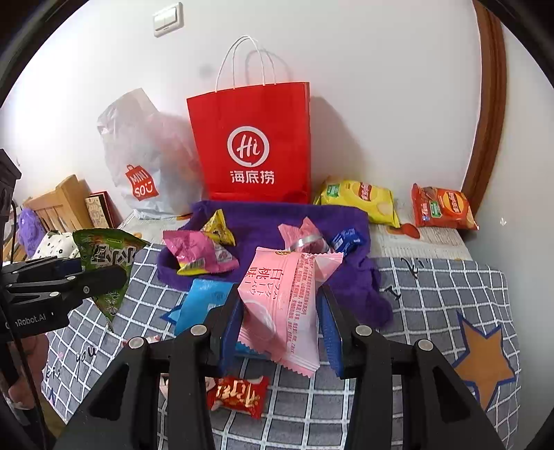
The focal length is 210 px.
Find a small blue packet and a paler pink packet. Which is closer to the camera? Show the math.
Small blue packet: at (347, 239), depth ≈ 34.3 cm
Paler pink packet: at (277, 286), depth ≈ 10.0 cm
Comparison: 10.0 < 34.3
Answer: paler pink packet
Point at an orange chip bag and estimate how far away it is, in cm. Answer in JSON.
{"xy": [437, 207], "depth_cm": 39.9}
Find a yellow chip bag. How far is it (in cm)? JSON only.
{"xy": [374, 200], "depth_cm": 42.6}
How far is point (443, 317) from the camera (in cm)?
24.1
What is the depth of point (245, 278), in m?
0.109
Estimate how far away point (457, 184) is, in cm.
43.9
